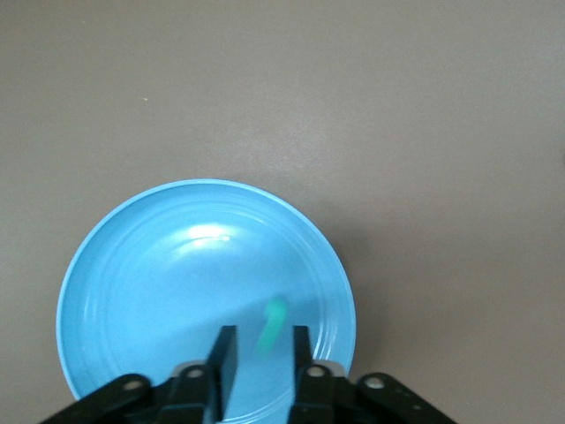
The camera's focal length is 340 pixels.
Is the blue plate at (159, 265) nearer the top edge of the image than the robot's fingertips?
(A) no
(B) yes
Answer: B
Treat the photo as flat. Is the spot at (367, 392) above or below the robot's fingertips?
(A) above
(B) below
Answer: B
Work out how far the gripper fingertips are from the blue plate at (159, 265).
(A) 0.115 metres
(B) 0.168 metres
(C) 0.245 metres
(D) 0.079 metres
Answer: A
